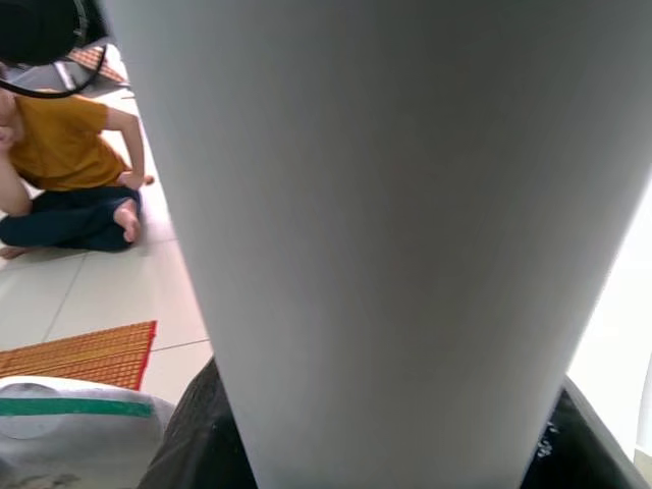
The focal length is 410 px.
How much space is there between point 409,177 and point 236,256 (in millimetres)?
23

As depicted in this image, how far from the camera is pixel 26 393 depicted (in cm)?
24.1

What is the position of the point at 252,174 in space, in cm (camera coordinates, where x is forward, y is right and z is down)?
(4.3, -0.8, -0.7)

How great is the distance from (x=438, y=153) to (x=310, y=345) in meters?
0.028

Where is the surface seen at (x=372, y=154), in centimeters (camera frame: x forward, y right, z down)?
(4.0, 0.5, -0.8)

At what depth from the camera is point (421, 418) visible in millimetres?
56

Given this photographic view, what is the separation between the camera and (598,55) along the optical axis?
0.037 m

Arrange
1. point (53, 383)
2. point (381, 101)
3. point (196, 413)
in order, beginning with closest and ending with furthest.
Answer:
point (381, 101), point (196, 413), point (53, 383)

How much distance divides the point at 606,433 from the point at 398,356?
0.129 feet

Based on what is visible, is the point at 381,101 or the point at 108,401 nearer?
the point at 381,101

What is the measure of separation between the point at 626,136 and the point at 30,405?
0.992ft

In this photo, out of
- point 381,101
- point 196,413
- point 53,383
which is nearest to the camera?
point 381,101

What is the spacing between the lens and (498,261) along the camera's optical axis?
45mm

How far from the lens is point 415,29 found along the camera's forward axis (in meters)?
0.035

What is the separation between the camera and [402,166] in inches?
1.58

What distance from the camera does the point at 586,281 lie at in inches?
1.95

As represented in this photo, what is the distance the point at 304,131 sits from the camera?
4.0 cm

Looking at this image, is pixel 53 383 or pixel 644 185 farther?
pixel 53 383

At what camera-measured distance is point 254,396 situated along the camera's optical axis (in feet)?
0.203

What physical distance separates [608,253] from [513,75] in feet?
0.087

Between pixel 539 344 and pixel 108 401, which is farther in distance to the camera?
pixel 108 401

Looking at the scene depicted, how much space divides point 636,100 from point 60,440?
12.12 inches

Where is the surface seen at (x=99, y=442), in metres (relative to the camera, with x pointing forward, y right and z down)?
(0.261, -0.144, 0.129)
